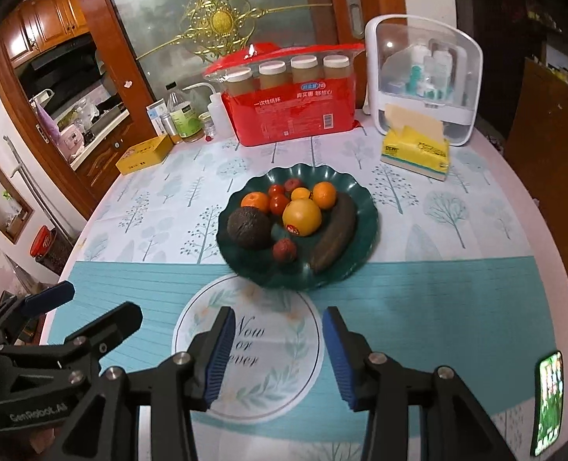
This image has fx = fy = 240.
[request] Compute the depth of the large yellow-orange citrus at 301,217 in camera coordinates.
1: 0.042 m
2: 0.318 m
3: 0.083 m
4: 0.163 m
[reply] 2
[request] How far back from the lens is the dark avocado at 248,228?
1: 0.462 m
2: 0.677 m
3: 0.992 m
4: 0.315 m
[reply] 4
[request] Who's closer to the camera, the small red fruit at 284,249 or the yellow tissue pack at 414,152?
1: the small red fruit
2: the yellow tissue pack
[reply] 1
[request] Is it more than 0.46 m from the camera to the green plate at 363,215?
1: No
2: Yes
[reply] 1
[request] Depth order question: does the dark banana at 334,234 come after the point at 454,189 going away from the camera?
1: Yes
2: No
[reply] 2
